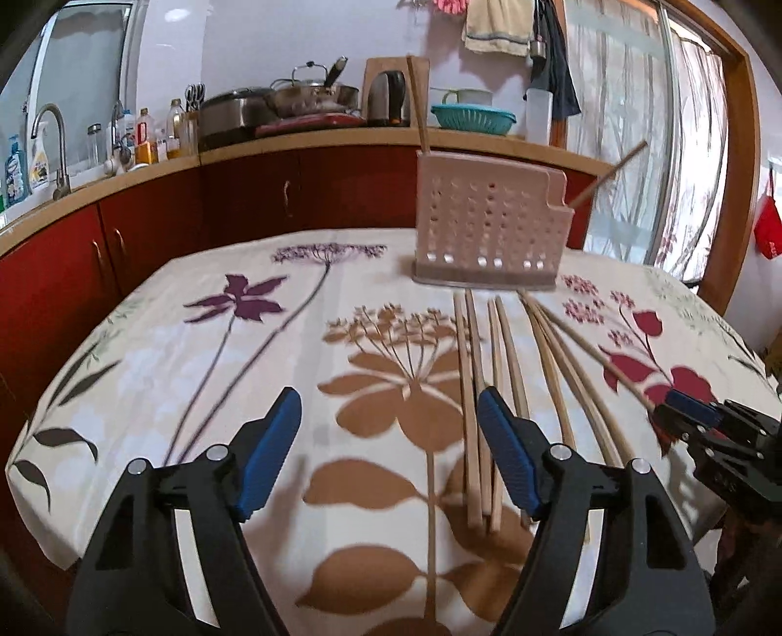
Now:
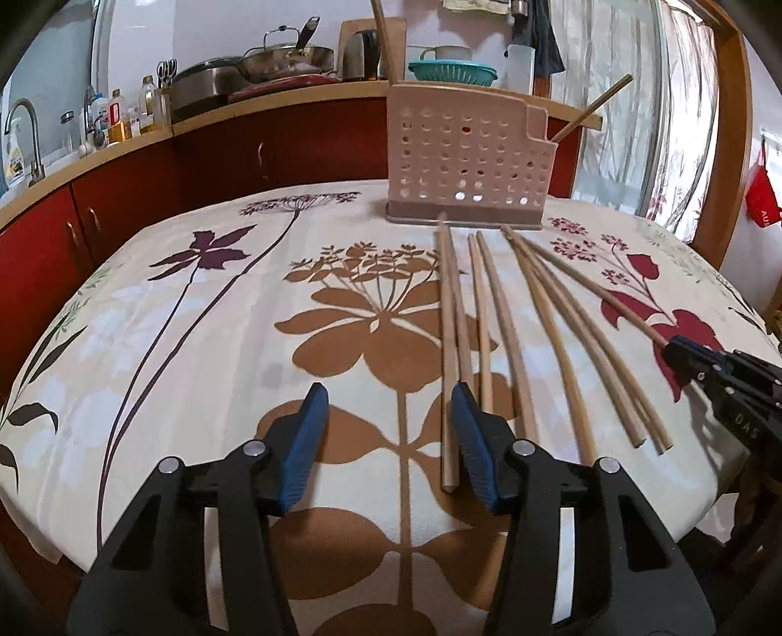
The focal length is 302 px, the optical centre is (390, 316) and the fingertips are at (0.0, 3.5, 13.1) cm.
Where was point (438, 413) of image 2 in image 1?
[461, 469]
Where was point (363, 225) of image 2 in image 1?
[392, 285]
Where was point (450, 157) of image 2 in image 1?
[475, 224]
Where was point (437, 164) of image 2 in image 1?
[462, 230]
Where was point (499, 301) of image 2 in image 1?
[513, 369]
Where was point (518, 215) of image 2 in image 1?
[534, 278]
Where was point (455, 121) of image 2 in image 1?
[481, 191]
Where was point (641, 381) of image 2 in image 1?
[633, 443]
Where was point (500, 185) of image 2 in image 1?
[519, 251]
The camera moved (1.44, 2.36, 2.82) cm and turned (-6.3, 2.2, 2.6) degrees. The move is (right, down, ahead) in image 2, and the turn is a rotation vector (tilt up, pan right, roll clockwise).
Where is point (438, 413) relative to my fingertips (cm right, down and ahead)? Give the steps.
In image 1: (461, 469)
Lens distortion: too large to triangulate
Estimated depth ≈ 13.4 cm
Right of the camera ≈ 2.2 cm
Down from the camera ≈ 4.5 cm
From the fingertips = (right, down, depth) - fingertips = (2.2, 4.5, 13.4) - (0.0, 3.5, 13.1) = (2.2, 1.0, 0.3) cm
Between the fingers? maybe
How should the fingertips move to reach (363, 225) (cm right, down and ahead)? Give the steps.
In image 1: (392, 285)
Lens distortion: too large to triangulate
Estimated depth ≈ 30.4 cm
Right of the camera ≈ -2.7 cm
Down from the camera ≈ -9.4 cm
From the fingertips = (right, down, depth) - fingertips = (-2.7, -9.4, 30.4) - (0.0, 3.5, 13.1) = (-2.7, -12.9, 17.3) cm
Between the fingers? no
